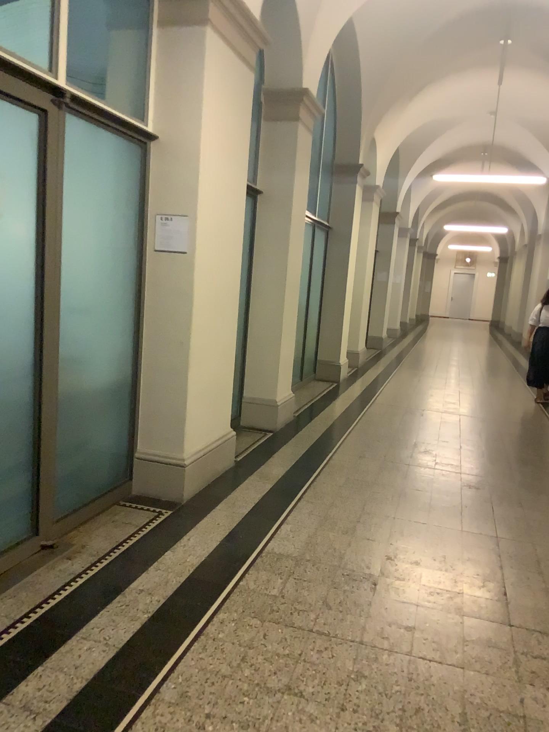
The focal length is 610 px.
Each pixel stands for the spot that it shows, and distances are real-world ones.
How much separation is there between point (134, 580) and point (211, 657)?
655 mm

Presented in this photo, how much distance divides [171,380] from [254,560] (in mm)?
1272

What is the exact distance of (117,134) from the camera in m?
3.31

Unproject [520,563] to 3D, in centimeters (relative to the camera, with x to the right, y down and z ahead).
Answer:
(132, 110, 324)

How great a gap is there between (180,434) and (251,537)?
84cm

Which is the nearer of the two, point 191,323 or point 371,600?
point 371,600

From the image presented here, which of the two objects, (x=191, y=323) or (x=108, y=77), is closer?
(x=108, y=77)

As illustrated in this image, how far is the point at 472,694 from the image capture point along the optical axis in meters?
2.18

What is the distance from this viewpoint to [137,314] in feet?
12.3

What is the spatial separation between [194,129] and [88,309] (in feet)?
3.97

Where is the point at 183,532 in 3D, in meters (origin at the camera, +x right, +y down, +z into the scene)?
(-0.49, 0.95, 3.32)

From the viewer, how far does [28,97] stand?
2570 mm

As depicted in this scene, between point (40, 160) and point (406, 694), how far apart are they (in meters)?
2.61

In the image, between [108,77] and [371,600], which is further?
[108,77]

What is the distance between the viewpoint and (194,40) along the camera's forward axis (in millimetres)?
3453

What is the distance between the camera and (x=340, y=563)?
310cm

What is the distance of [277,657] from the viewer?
7.51ft

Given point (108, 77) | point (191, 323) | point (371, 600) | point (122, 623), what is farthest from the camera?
point (191, 323)

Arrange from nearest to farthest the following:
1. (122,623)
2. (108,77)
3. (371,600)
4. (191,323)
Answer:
(122,623) → (371,600) → (108,77) → (191,323)

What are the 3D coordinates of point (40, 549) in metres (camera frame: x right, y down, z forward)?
(-1.12, 0.92, 2.92)

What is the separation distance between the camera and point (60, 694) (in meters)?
2.00

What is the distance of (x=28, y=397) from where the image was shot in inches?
111

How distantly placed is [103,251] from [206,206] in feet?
2.31
